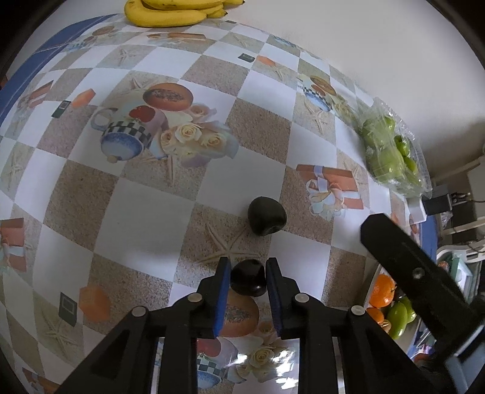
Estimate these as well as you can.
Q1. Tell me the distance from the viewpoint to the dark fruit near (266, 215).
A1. 5.2 inches

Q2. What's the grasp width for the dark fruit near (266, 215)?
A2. 1.1 inches

